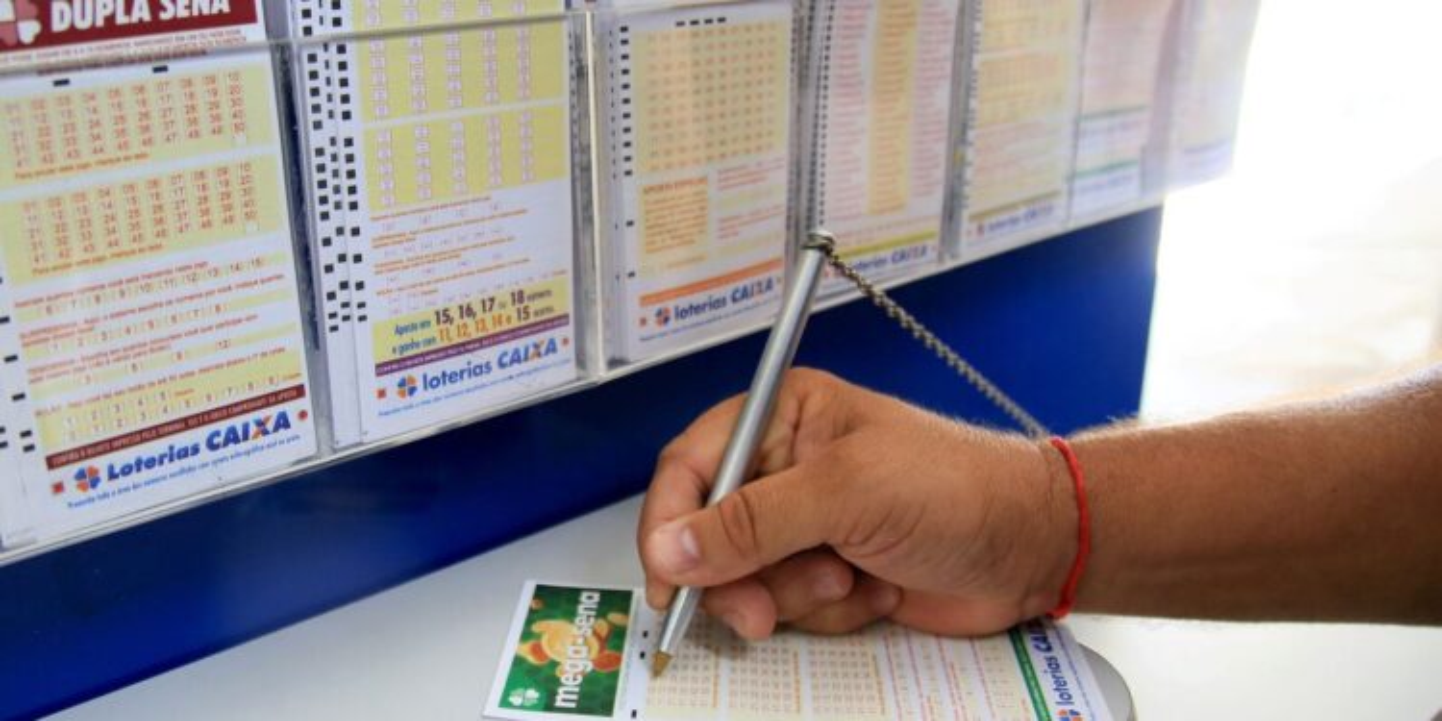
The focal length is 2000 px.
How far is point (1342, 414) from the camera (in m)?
0.612
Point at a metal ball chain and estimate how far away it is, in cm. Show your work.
Pixel: (927, 337)
Edge pixels: (812, 237), (1048, 435)
Size in pixels = √((1048 − 812)² + (435 − 237)²) = 308 px
Real size ≈ 9.7 cm
Distance from the camera = focal length × real size / size in pixels = 2000 × 9.7 / 308 = 63.0 cm
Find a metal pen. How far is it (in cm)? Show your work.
Pixel: (752, 420)
Edge pixels: (656, 673), (825, 231)
Size in pixels = √((825 − 656)² + (673 − 231)²) = 473 px
Real size ≈ 13.9 cm
Distance from the camera = focal length × real size / size in pixels = 2000 × 13.9 / 473 = 58.8 cm
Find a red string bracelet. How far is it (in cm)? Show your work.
Pixel: (1081, 531)
Edge pixels: (1069, 445), (1069, 612)
Size in pixels = 612 − 445 = 167 px
Real size ≈ 5.0 cm
Distance from the camera = focal length × real size / size in pixels = 2000 × 5.0 / 167 = 59.9 cm
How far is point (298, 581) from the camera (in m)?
0.606
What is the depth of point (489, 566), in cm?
63.9
